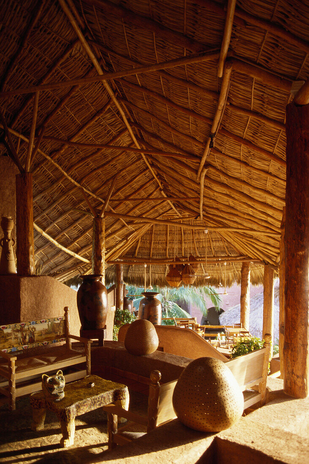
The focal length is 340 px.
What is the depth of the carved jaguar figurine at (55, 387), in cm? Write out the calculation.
Edges: (58, 370), (58, 401)
True size ≈ 23.5 cm
Size in pixels = 401 − 370 = 31 px
Depth = focal length × true size ÷ size in pixels = 340 × 23.5 ÷ 31 = 257.7 cm
